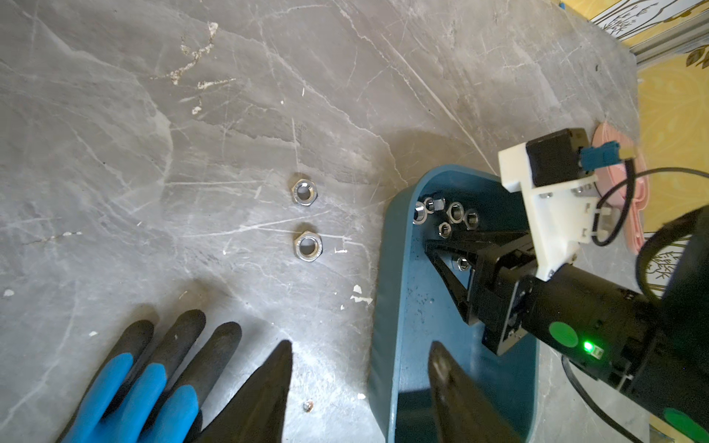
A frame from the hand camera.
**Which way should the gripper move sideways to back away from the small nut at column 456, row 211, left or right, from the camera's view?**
left

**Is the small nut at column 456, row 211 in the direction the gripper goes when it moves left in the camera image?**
no

